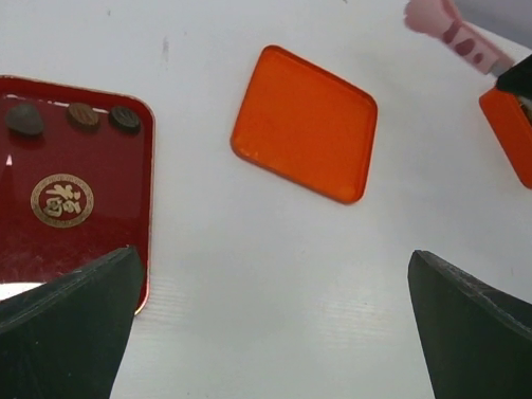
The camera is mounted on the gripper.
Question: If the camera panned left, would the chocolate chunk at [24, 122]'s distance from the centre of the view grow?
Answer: no

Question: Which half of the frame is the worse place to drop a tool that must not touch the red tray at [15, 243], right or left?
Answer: left

